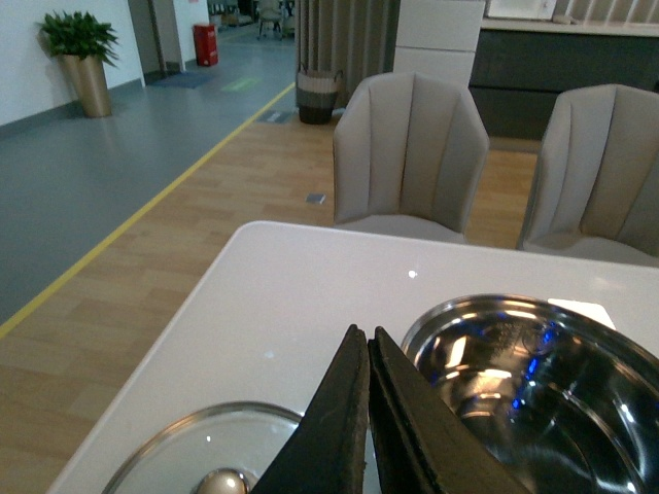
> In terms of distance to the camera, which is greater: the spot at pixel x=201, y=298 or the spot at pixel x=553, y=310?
the spot at pixel x=201, y=298
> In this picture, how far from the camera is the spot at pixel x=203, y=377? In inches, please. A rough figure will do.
roughly 20 in
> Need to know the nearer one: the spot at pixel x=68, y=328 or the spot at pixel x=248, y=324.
the spot at pixel x=248, y=324
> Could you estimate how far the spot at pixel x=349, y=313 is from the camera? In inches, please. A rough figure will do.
roughly 24 in
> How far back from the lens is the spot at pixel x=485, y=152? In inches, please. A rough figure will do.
roughly 49 in
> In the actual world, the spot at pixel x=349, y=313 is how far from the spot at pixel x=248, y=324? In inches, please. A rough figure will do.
roughly 6 in
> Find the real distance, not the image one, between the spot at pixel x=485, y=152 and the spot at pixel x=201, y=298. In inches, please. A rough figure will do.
roughly 38 in
